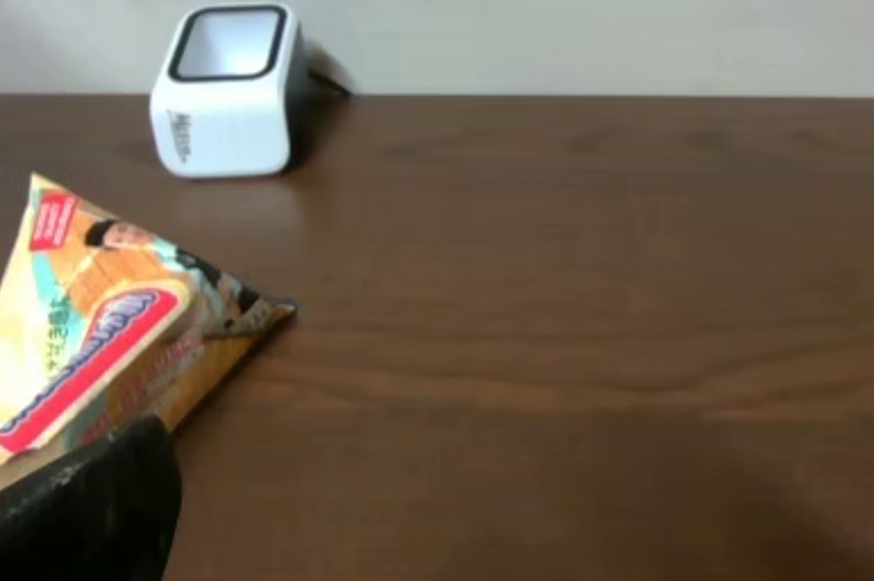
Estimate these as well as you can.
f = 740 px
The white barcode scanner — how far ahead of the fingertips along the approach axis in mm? 380
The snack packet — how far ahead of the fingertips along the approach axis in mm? 169
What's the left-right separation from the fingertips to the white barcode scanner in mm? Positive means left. +198
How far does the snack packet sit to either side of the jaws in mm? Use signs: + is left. +164
